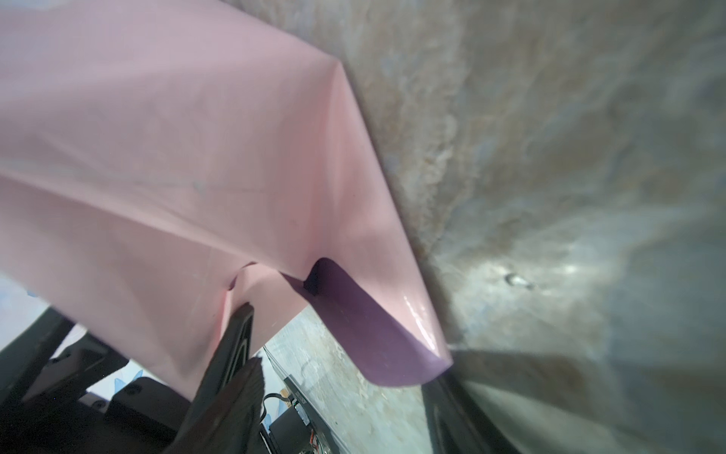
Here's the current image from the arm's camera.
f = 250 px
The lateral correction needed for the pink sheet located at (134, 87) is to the left.
